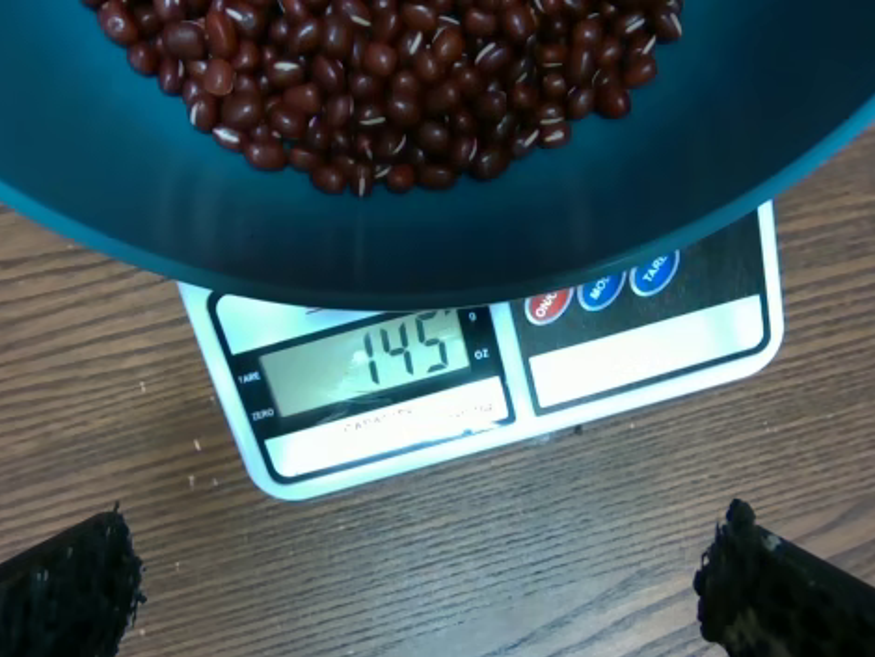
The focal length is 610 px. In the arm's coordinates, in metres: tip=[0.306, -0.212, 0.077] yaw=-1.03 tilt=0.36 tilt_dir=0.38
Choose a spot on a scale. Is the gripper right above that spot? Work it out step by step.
Scale: at (486, 373)
Spot straight below the gripper: (415, 435)
Offset right in the image ≈ 0.019 m
Offset up in the image ≈ 0.018 m
Image right, in the arm's axes = (cos(yaw), sin(yaw)) = (cos(-1.03), sin(-1.03)) = (0.515, -0.857)
Image up, in the arm's axes = (-sin(yaw), cos(yaw)) = (0.857, 0.515)
Move = offset right × image right + offset up × image up = 0.019 × (0.515, -0.857) + 0.018 × (0.857, 0.515) = (0.025, -0.007) m
Target = tip + move = (0.306, -0.212) + (0.025, -0.007) = (0.331, -0.219) m
Distance to move = √(0.025² + (-0.007)²) = 0.026 m
Lined up (within 0.02 m)? 0.026 ≥ 0.02, so no
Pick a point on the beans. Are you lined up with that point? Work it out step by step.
Beans: at (393, 75)
Spot straight below the gripper: (415, 435)
Offset right in the image ≈ -0.005 m
Offset up in the image ≈ 0.082 m
Image right, in the arm's axes = (cos(yaw), sin(yaw)) = (cos(-1.03), sin(-1.03)) = (0.515, -0.857)
Image up, in the arm's axes = (-sin(yaw), cos(yaw)) = (0.857, 0.515)
Move = offset right × image right + offset up × image up = -0.005 × (0.515, -0.857) + 0.082 × (0.857, 0.515) = (0.068, 0.047) m
Target = tip + move = (0.306, -0.212) + (0.068, 0.047) = (0.374, -0.165) m
Distance to move = √(0.068² + 0.047²) = 0.083 m
Lined up (within 0.02 m)? 0.083 ≥ 0.02, so no
